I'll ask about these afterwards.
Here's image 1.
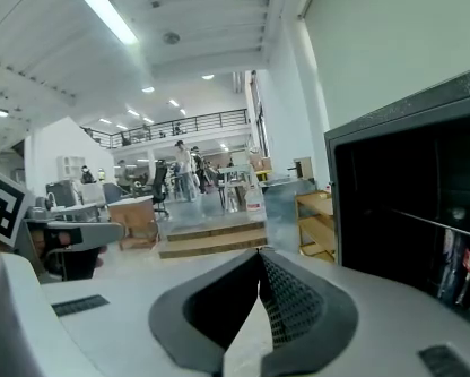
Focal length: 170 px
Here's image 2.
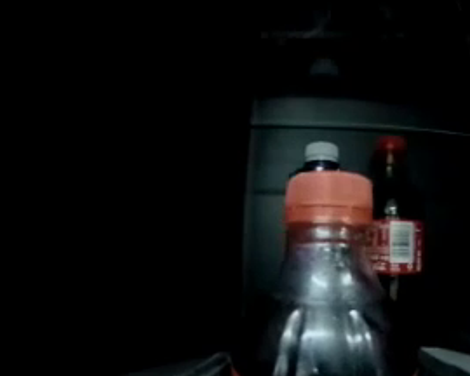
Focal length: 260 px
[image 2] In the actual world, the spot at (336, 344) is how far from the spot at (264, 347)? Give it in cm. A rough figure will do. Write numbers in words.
Two centimetres
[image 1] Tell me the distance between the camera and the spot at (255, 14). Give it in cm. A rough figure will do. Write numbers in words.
One hundred fifty centimetres
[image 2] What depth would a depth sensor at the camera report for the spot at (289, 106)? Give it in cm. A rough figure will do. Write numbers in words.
Twenty-eight centimetres
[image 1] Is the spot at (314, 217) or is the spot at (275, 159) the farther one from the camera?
The spot at (275, 159)
